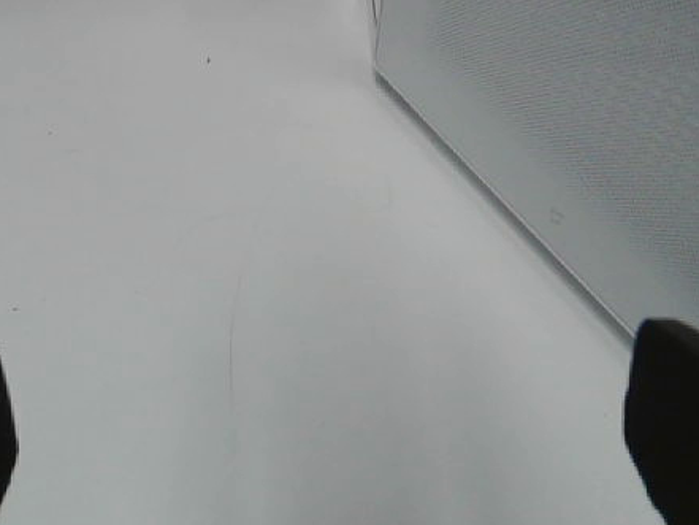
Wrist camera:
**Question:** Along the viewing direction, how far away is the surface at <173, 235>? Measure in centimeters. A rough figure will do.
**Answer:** 45 cm

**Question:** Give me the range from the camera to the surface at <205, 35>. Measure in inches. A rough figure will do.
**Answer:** 22 in

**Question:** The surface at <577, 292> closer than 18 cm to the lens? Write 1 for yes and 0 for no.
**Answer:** 0

